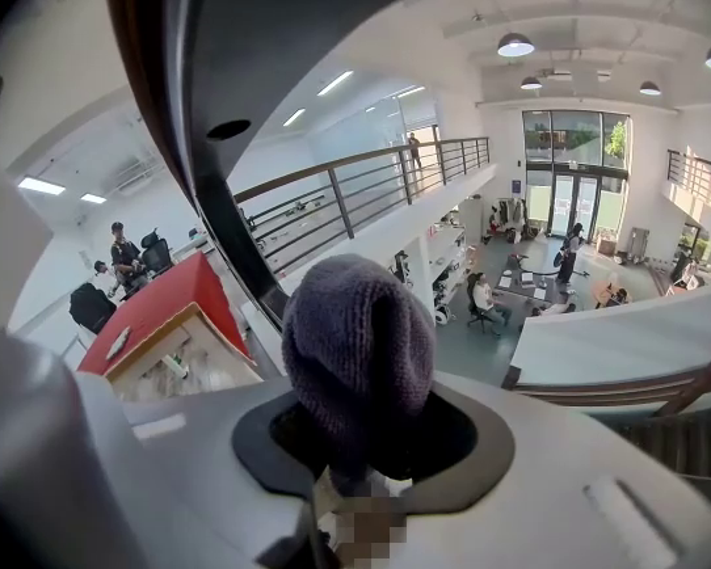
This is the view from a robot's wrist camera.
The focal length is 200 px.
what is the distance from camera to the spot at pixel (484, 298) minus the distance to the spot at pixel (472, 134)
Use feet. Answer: -2.3 feet
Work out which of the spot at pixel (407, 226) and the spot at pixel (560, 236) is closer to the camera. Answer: the spot at pixel (407, 226)
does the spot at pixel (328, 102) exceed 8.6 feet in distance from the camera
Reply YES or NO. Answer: YES
